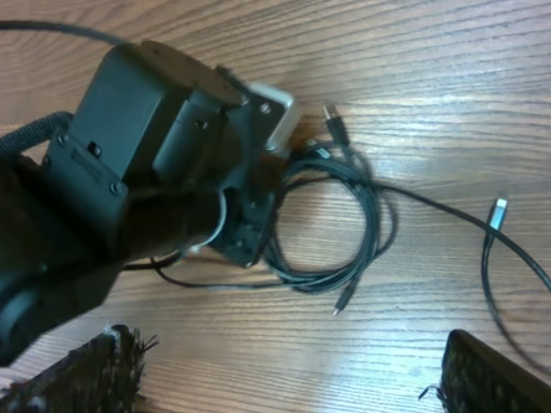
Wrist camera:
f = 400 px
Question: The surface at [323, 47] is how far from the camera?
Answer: 36.6 cm

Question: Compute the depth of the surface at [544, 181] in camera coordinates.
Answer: 31.5 cm

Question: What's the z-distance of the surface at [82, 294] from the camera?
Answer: 18.3 cm

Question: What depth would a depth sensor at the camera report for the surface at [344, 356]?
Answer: 40.5 cm

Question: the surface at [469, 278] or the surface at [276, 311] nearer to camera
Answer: The surface at [469, 278]

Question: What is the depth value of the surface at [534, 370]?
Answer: 34.0 cm

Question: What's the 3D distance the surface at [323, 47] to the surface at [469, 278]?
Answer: 24.7 cm

